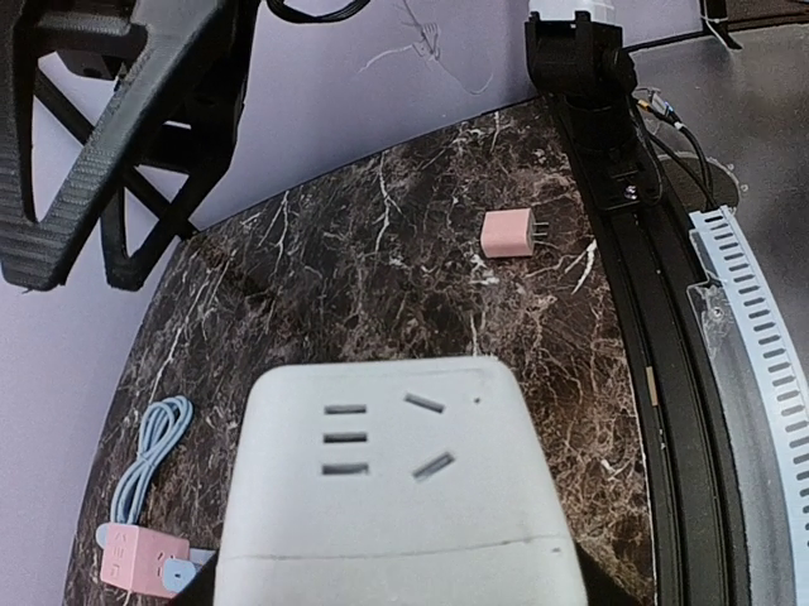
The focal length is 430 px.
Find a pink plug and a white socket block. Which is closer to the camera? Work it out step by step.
Pink plug: at (510, 232), depth ≈ 36.2 cm
White socket block: at (398, 480), depth ≈ 6.4 cm
Comparison: 6.4 < 36.2
Answer: white socket block
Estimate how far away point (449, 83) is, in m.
0.580
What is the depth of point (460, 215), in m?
0.442
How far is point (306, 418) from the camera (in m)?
0.074
